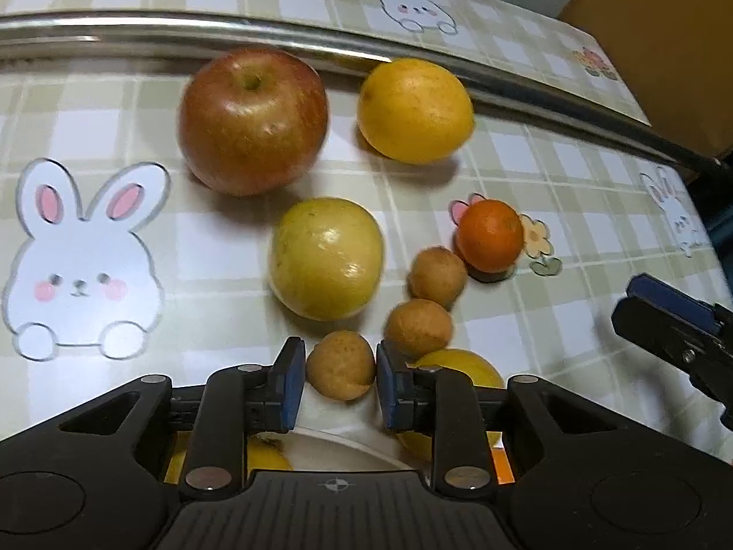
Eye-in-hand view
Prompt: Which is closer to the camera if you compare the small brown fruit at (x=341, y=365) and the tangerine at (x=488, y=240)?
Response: the small brown fruit

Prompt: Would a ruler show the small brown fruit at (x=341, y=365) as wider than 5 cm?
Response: no

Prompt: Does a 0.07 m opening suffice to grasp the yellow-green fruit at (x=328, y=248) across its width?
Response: yes

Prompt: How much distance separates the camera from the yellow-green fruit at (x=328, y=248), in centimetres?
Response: 15.5 cm

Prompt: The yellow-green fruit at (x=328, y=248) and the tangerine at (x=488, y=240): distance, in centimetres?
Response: 9.1 cm

